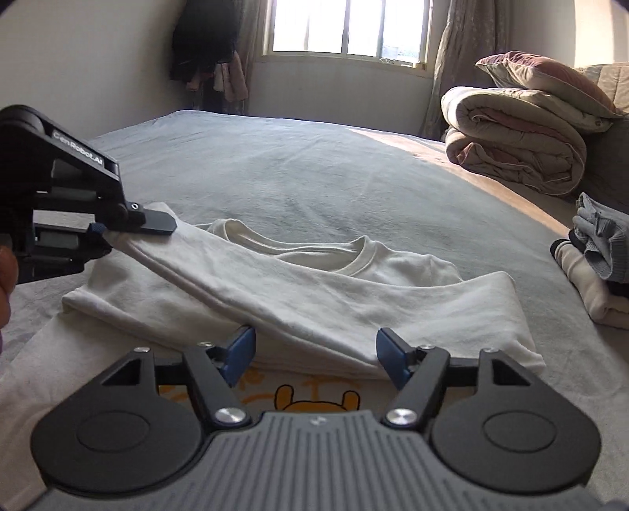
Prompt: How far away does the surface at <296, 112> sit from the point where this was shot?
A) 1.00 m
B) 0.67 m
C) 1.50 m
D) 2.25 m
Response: D) 2.25 m

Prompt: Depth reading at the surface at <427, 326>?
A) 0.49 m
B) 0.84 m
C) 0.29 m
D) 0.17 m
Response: D) 0.17 m

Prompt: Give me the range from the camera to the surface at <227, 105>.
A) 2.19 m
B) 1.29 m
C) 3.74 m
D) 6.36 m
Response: A) 2.19 m

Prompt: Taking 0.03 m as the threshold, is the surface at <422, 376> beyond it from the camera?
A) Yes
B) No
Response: A) Yes

